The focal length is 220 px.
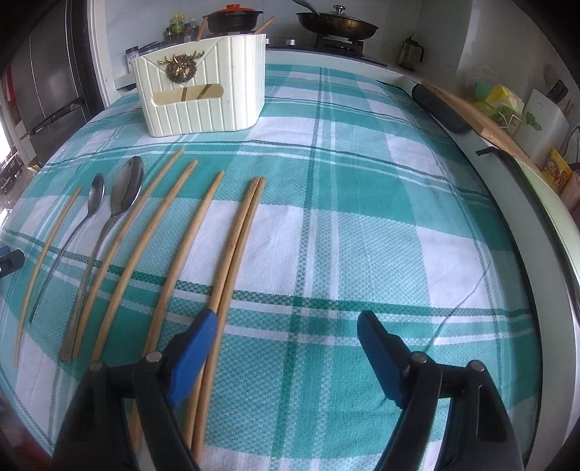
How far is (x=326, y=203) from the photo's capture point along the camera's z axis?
7.09 inches

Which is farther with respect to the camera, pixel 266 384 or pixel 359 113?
pixel 359 113

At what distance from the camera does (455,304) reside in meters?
0.134

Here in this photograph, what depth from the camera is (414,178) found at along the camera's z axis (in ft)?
0.701

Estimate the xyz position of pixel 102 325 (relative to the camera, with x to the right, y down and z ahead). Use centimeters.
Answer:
(-12.6, 5.1, 10.7)

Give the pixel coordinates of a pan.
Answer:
(336,24)

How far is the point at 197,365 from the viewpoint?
0.079 meters

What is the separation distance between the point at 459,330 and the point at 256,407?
15.0 cm

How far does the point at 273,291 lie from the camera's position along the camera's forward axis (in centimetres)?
13.7

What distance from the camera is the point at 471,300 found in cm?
13.5

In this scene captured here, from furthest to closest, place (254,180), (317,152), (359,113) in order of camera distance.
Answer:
(359,113) > (317,152) > (254,180)

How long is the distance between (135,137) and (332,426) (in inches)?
15.68

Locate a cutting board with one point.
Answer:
(475, 112)

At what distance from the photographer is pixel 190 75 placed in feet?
0.562

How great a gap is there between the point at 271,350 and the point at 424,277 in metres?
0.122

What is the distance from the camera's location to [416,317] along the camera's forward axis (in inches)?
5.10

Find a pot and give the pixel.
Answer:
[232,20]

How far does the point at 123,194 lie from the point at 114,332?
0.124 meters

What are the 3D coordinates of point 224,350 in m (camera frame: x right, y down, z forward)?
(-0.035, 0.057, 0.115)

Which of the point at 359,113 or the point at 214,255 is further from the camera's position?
the point at 359,113
